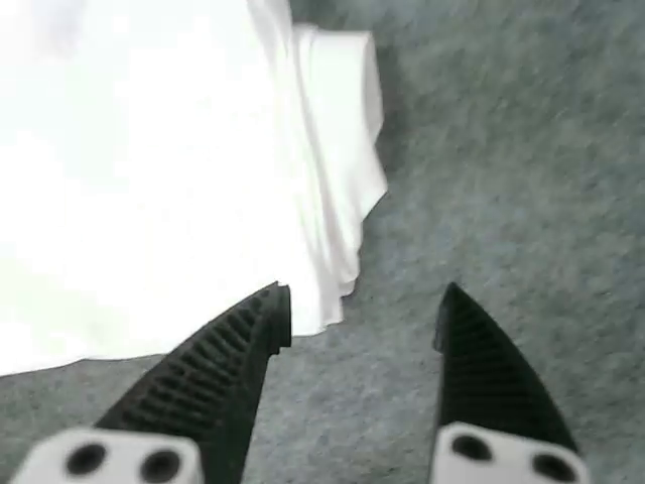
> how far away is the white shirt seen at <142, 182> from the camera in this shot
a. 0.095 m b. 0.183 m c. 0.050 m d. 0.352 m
b.
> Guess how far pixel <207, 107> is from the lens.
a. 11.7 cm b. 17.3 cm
b.
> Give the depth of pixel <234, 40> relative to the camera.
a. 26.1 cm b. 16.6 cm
b.
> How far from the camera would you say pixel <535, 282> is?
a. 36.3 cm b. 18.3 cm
b.
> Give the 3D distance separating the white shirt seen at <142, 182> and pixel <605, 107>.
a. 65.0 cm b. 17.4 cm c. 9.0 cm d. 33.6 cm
b.
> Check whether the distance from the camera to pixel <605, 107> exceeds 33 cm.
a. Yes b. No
b.
